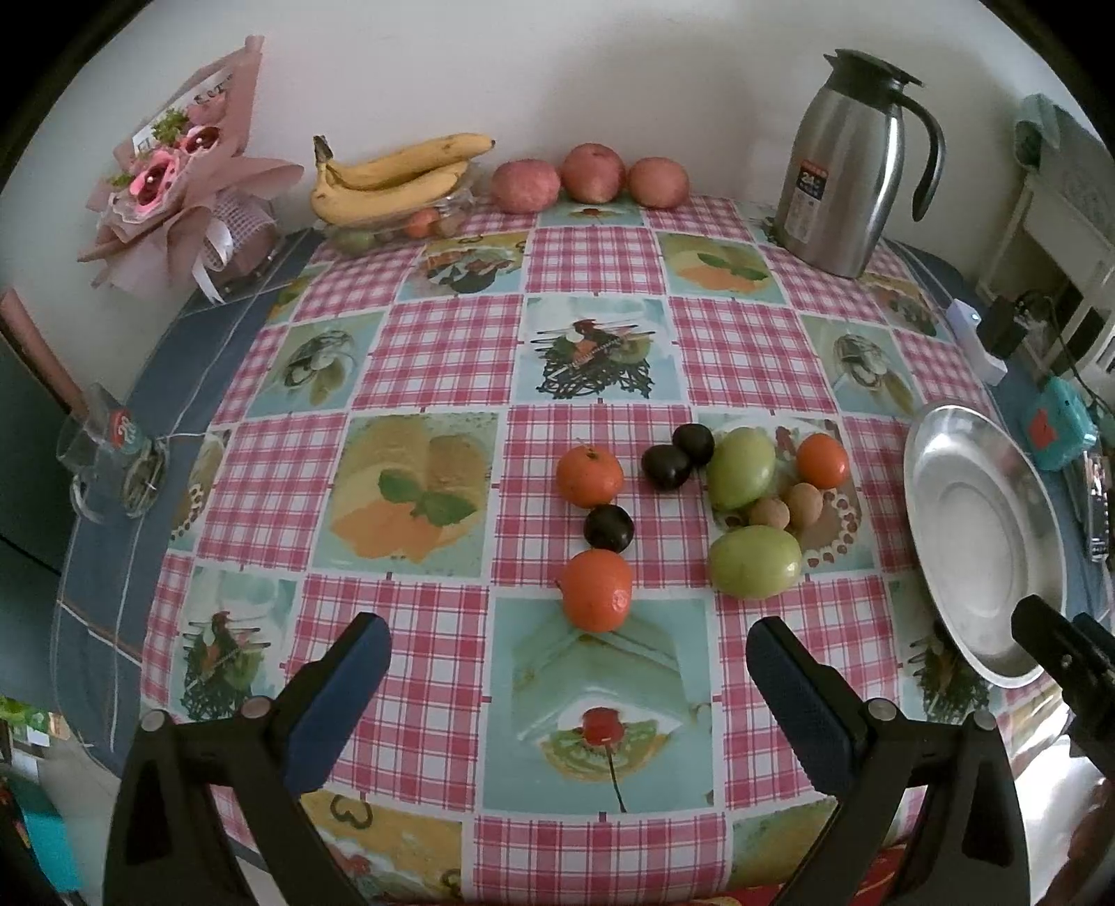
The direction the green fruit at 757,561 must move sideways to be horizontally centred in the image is left.
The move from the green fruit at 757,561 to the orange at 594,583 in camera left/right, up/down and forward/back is 3.2 in to the left, 0.3 in down and 0.1 in back.
